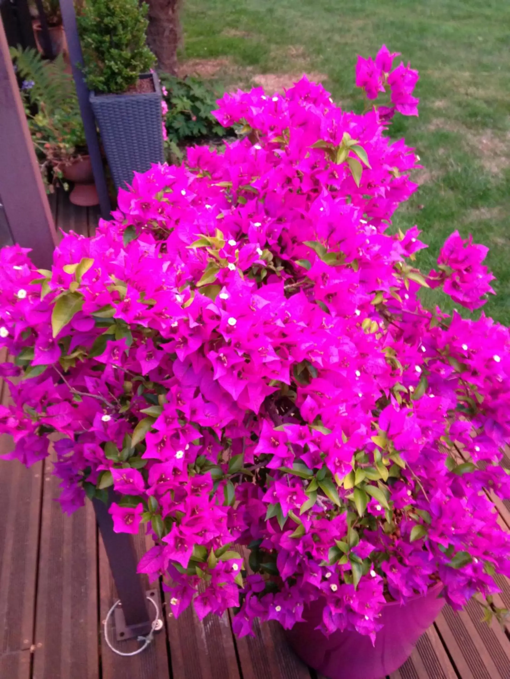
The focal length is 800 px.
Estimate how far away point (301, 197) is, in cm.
148.6
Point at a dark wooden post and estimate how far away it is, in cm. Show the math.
Pixel: (124, 571)
Opposite edges: (110, 488), (143, 633)
Size in the image = √((143 - 110)² + (633 - 488)²) = 149 px
Real size ≈ 32.3 cm
Depth = focal length · real size / size in the image = 800 · 32.3 / 149 = 173.4 cm
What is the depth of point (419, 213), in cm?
282.0
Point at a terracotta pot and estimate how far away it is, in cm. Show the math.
Pixel: (81, 181)
Opposite edges: (76, 158), (87, 206)
Size in the image = √((87 - 76)² + (206 - 158)²) = 49 px
Real size ≈ 17.6 cm
Depth = focal length · real size / size in the image = 800 · 17.6 / 49 = 287.3 cm
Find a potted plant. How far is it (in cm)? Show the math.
Pixel: (56, 125)
Opposite edges: (28, 47), (81, 205)
Size in the image = √((81 - 28)² + (205 - 47)²) = 167 px
Real size ≈ 59.2 cm
Depth = focal length · real size / size in the image = 800 · 59.2 / 167 = 283.6 cm
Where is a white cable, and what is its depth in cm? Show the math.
Pixel: (139, 638)
Opposite edges: (105, 640), (159, 620)
Size in the image = √((159 - 105)² + (640 - 620)²) = 58 px
Real size ≈ 13.3 cm
Depth = focal length · real size / size in the image = 800 · 13.3 / 58 = 183.4 cm
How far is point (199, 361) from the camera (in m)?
1.349
